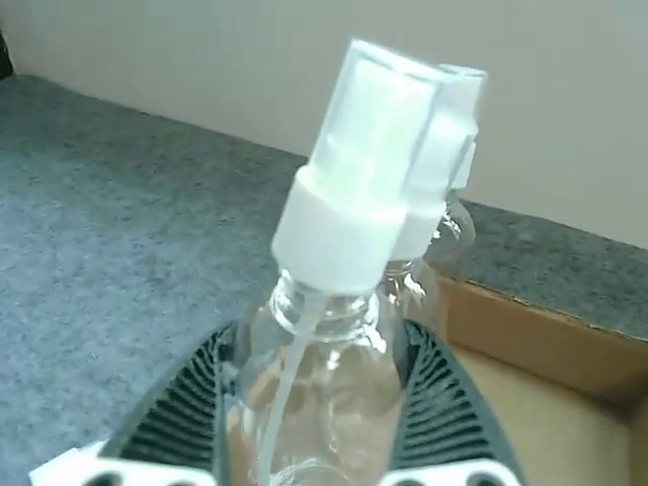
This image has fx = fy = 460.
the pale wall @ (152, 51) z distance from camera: 44.5 centimeters.
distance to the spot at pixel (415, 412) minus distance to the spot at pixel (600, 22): -17.9 centimeters.
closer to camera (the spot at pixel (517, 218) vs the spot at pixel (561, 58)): The spot at pixel (561, 58).
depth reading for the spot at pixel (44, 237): 31.0 centimeters.
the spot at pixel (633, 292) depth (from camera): 28.6 centimeters.
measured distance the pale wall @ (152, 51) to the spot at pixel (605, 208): 42.0 centimeters.
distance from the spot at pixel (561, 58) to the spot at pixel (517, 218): 11.4 centimeters.
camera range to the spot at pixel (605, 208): 32.4 centimeters.
